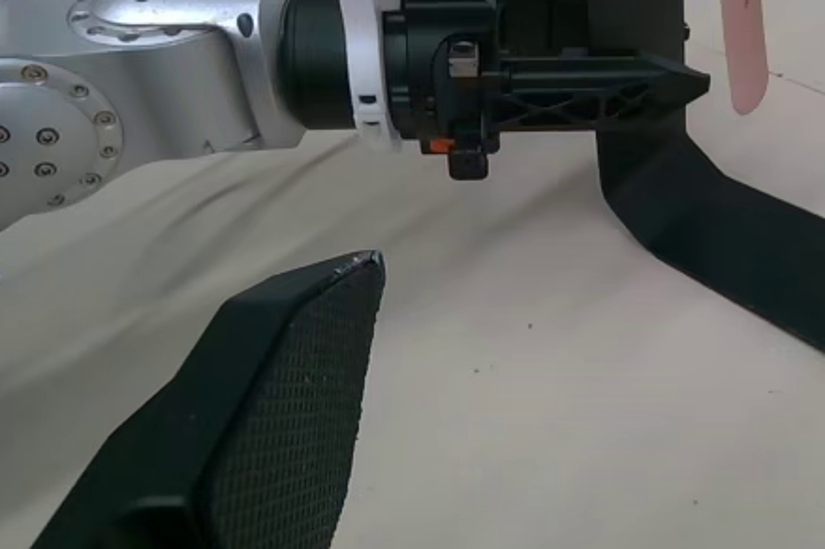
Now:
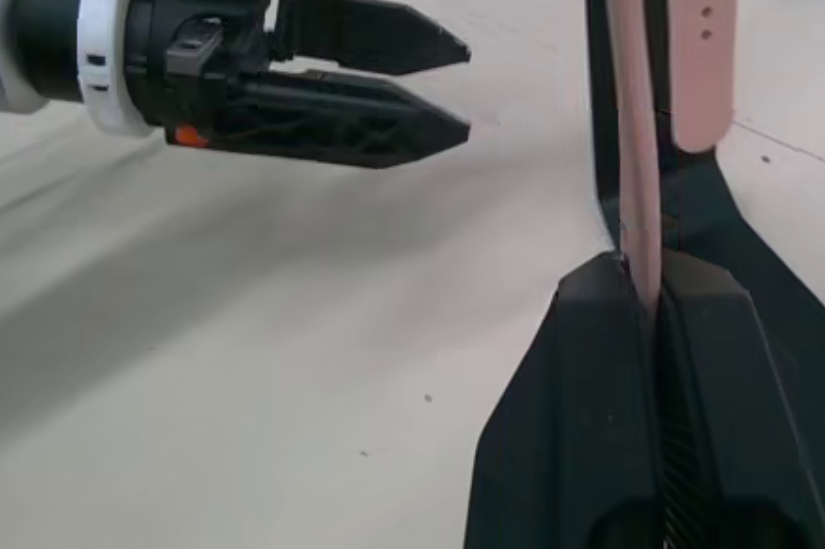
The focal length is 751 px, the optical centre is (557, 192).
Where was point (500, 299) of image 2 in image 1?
[586, 243]
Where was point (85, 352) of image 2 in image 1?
[219, 289]
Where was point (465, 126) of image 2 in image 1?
moved
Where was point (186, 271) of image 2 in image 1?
[301, 221]
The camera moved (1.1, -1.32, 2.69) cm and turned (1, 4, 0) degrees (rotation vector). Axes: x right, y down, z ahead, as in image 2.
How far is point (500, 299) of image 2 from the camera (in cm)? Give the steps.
Same point in image 1: (586, 243)
Lens distortion: small
Without the rotation = (586, 243) rotated by (-1, -4, 0) degrees = (534, 256)
Parallax in y = 256 - 299 = -43 px
Pixels from centre = 256 - 192 = 64 px
Depth = (focal length · move down - pixels from centre · move ahead) / parallax = (751 · (-1.32) - 64 · 2.69) / (-43) = (-991.32 - 172.16) / (-43) = -1163.48 / (-43) = 27.1 cm
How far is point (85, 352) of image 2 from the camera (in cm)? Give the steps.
Same point in image 1: (219, 289)
Lens distortion: small
Without the rotation = (219, 289) rotated by (-1, -4, 0) degrees = (153, 306)
Parallax in x = 153 - 85 = 68 px
Pixels from centre = 153 - 557 = -404 px
Depth = (focal length · move right - pixels from centre · move ahead) / parallax = (751 · 1.1 - (-404) · 2.69) / 68 = (826.1 - (-1086.76)) / 68 = 1912.86 / 68 = 28.1 cm
